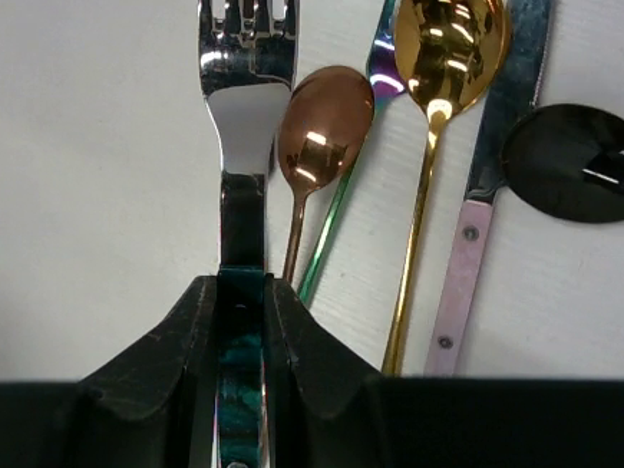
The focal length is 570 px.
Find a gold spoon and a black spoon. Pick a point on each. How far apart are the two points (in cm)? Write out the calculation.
Gold spoon: pixel (445, 25), depth ≈ 19.5 cm
Black spoon: pixel (583, 162), depth ≈ 18.6 cm
Offset in the image plane ≈ 6.5 cm
Depth offset = 19.5 − 18.6 = 0.9 cm
Distance = √(offset in the image plane² + depth offset²) = √(6.5² + 0.9²) = 6.6 cm
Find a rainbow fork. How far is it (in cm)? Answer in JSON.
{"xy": [382, 69], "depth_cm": 23.0}
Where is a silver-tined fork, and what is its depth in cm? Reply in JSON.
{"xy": [246, 55], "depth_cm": 13.4}
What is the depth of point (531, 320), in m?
0.215
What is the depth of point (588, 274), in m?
0.203
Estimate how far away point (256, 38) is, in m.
0.133
